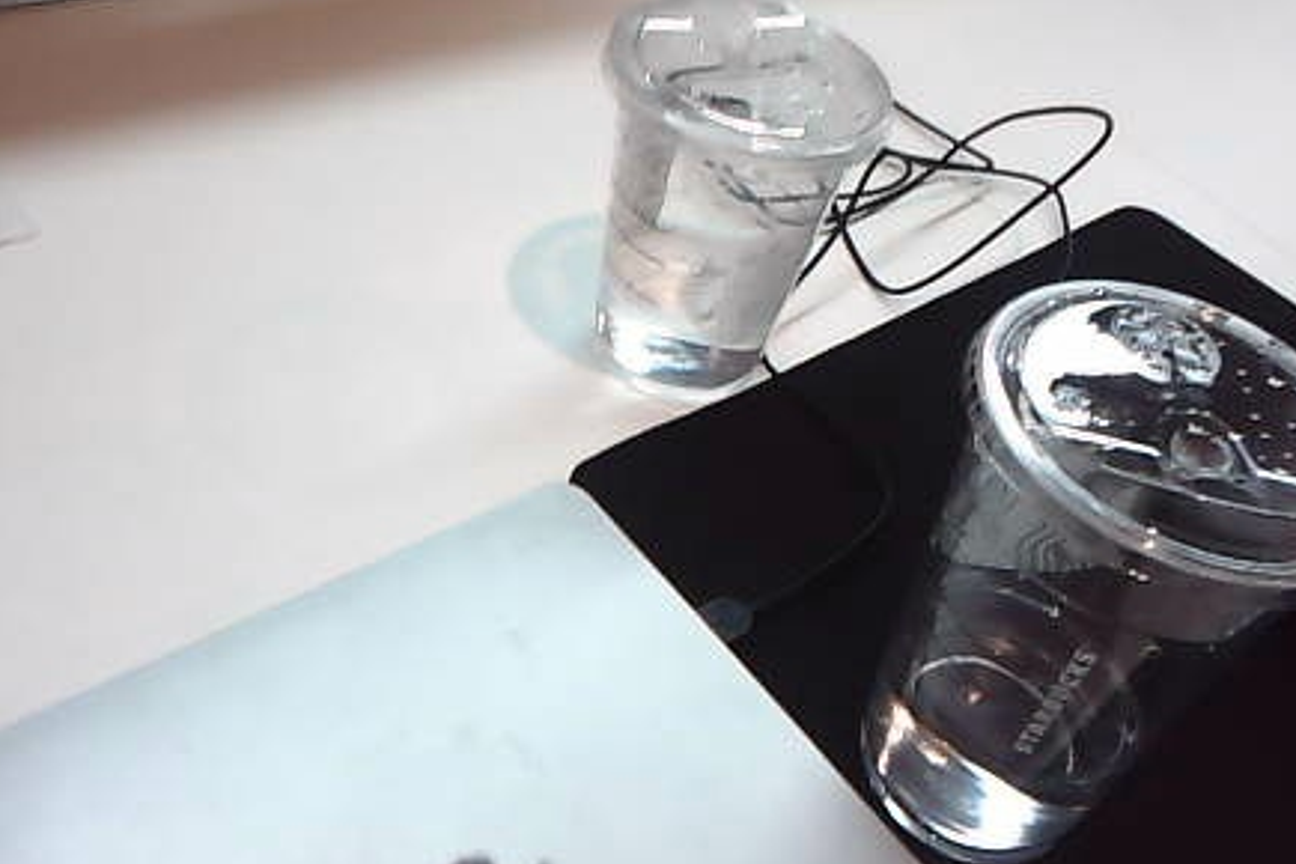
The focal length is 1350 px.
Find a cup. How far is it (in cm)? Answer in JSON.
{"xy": [1166, 484], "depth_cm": 29.7}
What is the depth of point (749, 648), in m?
0.414
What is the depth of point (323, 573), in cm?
41.6
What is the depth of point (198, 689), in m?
0.359
